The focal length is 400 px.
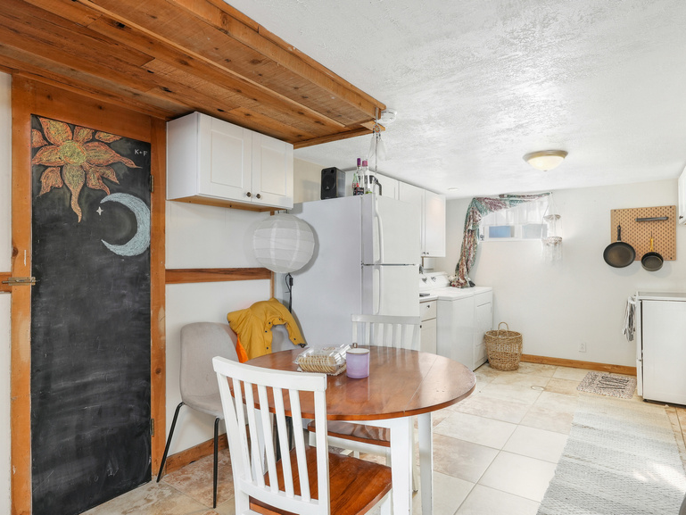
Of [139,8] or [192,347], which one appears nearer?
[139,8]

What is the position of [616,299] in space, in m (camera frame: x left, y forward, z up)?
(-3.26, 4.72, -0.50)

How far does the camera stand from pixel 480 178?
440 centimetres

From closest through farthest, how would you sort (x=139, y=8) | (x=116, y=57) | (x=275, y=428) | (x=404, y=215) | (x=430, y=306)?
(x=139, y=8)
(x=116, y=57)
(x=275, y=428)
(x=404, y=215)
(x=430, y=306)

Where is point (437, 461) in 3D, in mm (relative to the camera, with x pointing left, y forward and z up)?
(-631, 2659, -1358)

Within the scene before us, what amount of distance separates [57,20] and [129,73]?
1.43 ft

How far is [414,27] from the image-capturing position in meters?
1.64

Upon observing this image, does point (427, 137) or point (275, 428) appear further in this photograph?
point (427, 137)

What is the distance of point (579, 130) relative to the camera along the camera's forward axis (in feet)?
9.34

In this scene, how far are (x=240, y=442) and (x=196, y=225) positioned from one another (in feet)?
5.69

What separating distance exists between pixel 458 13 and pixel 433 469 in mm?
2543

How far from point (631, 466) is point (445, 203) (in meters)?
3.83

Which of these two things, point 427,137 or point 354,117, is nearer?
point 354,117

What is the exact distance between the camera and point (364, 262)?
2883 millimetres

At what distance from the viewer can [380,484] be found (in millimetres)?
1458

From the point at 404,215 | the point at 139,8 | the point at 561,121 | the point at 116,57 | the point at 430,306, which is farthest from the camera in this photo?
the point at 430,306

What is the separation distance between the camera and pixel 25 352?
6.48ft

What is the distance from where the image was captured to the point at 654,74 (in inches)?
79.1

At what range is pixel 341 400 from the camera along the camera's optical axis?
4.81 ft

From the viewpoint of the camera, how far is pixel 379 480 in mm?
1478

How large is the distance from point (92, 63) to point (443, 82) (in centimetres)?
172

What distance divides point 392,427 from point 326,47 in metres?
1.63

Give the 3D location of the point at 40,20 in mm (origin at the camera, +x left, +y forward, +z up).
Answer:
(1152, 1547, 902)
